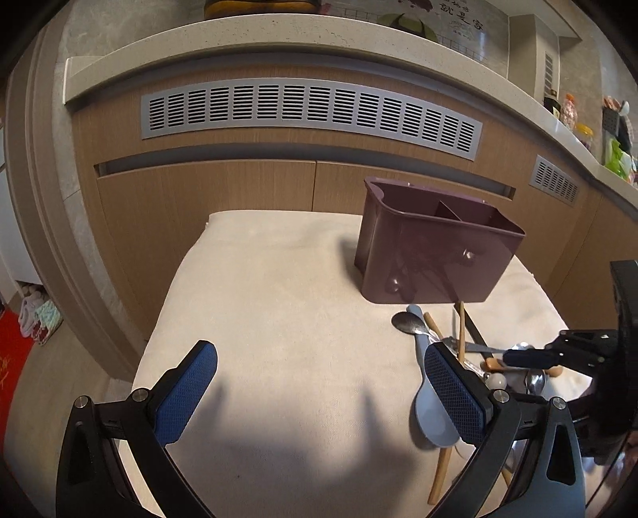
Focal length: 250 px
**Question:** Farther one, the holder near 435,255 or the point at 488,189?
[1] the holder near 435,255 [2] the point at 488,189
**Answer:** 2

**Question:** what's the real distance the grey vent near 311,112 to the point at 231,371
[1] 0.344 metres [2] 0.585 metres [3] 0.203 metres
**Answer:** 1

**Question:** Work out how far the blue-grey spoon near 433,414 is from the camera's viewpoint.
[1] 0.146 metres [2] 0.024 metres [3] 0.044 metres [4] 0.080 metres
**Answer:** 1

**Question:** Say the depth of the grey vent near 311,112.
[1] 0.148 metres [2] 0.307 metres
**Answer:** 2

**Question:** how far between the blue-grey spoon near 433,414 and the holder near 435,255
[1] 0.200 metres [2] 0.140 metres
**Answer:** 2

**Question:** In this image, is the cloth-covered table near 279,279 over 0.12 metres away from the camera?
[1] Yes [2] No
**Answer:** 1

**Question:** How far does the cloth-covered table near 279,279 sit from the point at 457,459?
[1] 0.244 metres [2] 0.114 metres [3] 1.123 metres [4] 0.524 metres
**Answer:** 1

**Question:** Please tell me whether the point at 450,218 or the point at 231,371 is farther from the camera.
[1] the point at 231,371 [2] the point at 450,218
**Answer:** 2

